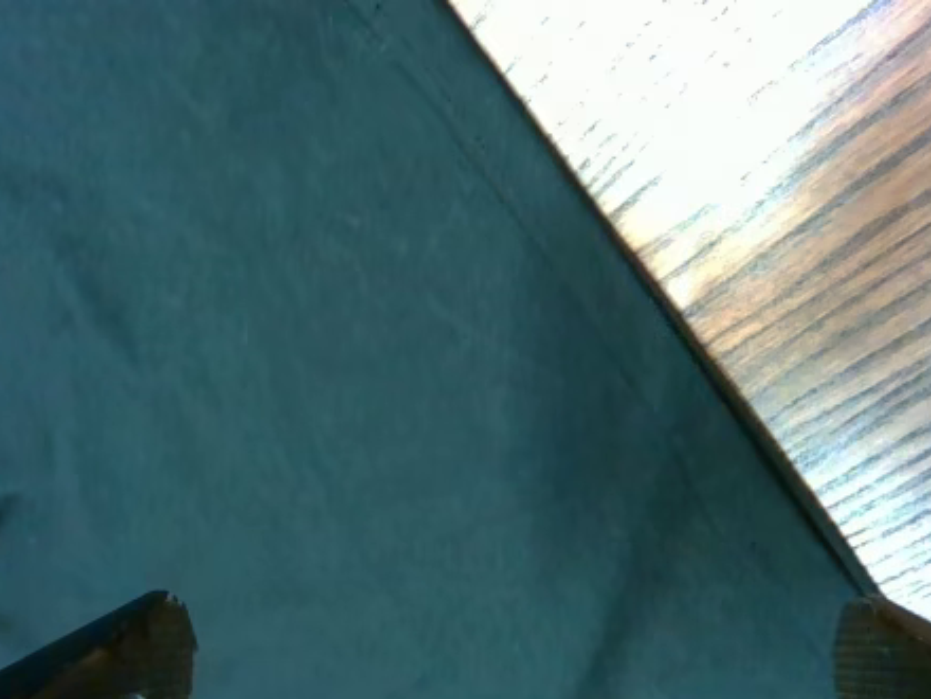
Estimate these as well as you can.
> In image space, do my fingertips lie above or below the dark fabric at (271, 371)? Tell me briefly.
The fingertips appear below the dark fabric at (271, 371) in the photo.
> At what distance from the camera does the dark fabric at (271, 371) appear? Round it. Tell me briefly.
It's roughly 9 inches from the lens.
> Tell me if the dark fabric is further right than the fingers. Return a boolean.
False
